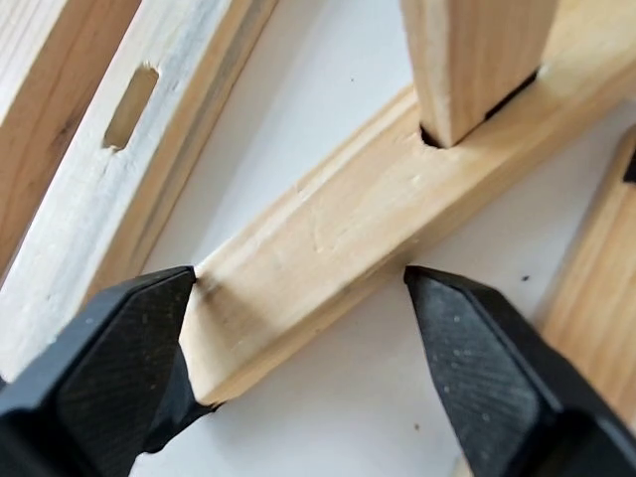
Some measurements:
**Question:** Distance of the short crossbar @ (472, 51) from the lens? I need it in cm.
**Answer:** Around 5.6cm

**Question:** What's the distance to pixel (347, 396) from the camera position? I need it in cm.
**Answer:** Around 9.8cm

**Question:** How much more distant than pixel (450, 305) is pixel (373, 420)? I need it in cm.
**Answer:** Around 2.4cm

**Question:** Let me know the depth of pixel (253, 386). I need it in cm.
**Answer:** Around 10.8cm

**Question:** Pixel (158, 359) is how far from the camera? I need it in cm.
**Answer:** Around 7.9cm

